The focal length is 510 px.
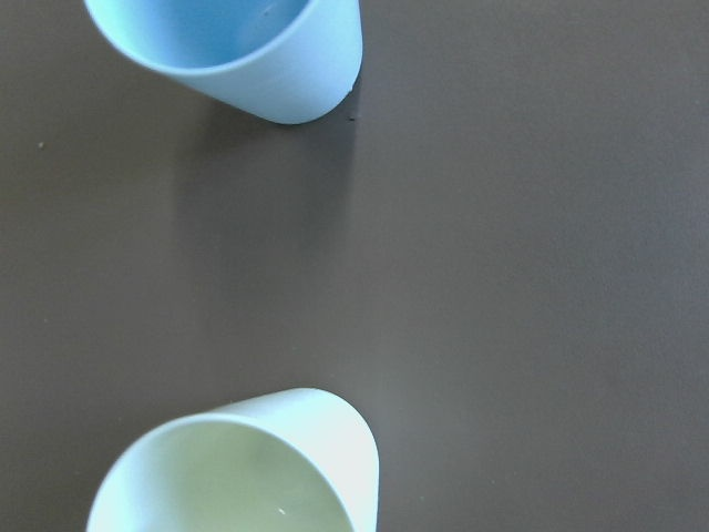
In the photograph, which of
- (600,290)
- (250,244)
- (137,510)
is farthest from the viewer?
(250,244)

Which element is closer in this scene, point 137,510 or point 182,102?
point 137,510

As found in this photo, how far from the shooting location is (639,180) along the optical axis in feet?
0.615

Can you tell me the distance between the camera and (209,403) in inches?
8.55

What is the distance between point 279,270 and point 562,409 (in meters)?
0.122

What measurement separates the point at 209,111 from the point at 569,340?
6.83 inches

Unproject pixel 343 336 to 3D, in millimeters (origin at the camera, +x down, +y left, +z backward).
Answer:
(29, 5, -207)

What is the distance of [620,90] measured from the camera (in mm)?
190

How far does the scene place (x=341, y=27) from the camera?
0.157 meters

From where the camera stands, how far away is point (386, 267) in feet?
0.670

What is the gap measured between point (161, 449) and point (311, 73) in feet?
0.427

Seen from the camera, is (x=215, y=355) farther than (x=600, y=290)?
Yes

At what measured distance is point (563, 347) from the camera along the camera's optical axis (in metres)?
0.191

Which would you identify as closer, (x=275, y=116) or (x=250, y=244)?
(x=275, y=116)

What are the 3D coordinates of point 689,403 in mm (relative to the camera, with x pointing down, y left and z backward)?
(50, -119, -182)

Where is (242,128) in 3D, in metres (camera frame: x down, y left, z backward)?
(-0.058, 0.048, -0.217)

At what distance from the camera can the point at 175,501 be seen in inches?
6.92

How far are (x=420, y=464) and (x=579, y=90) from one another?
0.510 ft

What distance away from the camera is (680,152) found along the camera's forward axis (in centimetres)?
18.5

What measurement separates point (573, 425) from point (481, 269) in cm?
6.6

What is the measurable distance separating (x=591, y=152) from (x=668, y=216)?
0.118ft

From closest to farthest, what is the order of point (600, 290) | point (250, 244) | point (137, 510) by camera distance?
1. point (137, 510)
2. point (600, 290)
3. point (250, 244)

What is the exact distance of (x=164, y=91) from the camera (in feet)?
0.738
